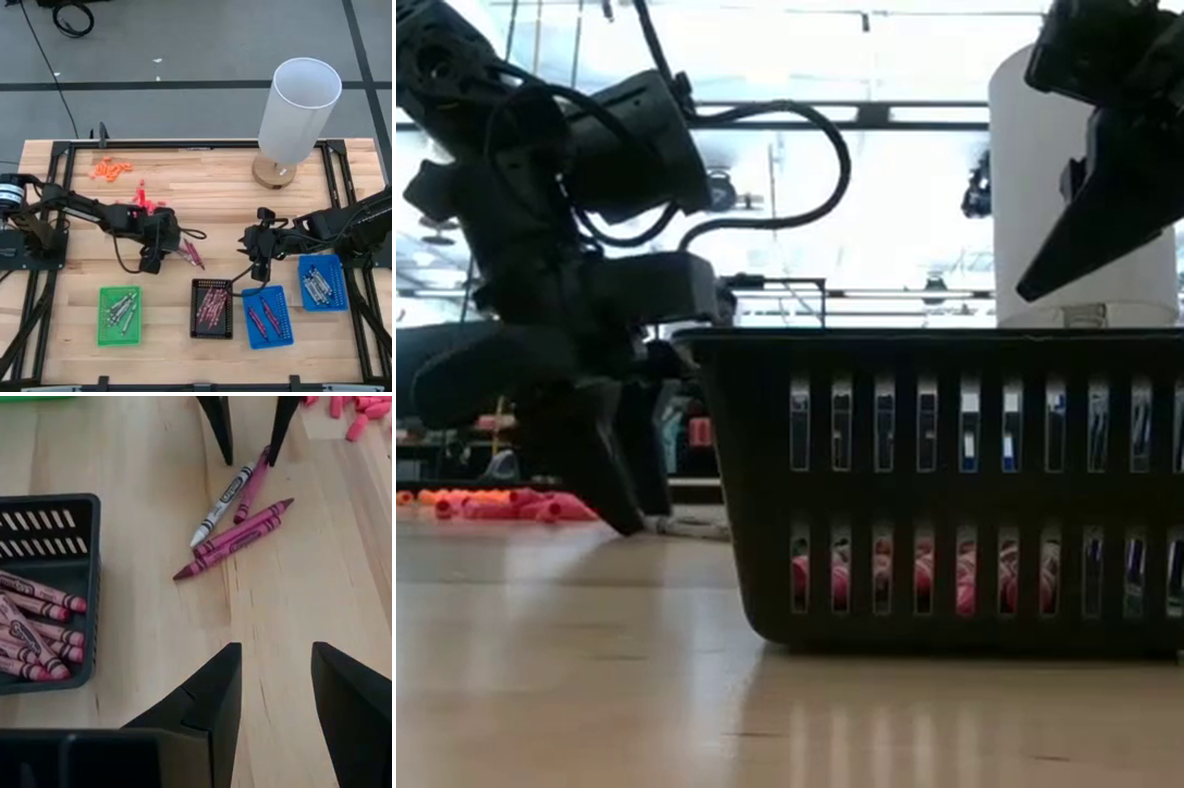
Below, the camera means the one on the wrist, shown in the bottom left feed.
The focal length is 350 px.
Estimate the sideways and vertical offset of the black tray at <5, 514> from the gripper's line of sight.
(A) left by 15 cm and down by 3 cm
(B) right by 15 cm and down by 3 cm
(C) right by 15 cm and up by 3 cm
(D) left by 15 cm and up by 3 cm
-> D
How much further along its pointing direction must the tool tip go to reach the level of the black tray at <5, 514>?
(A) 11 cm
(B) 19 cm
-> A
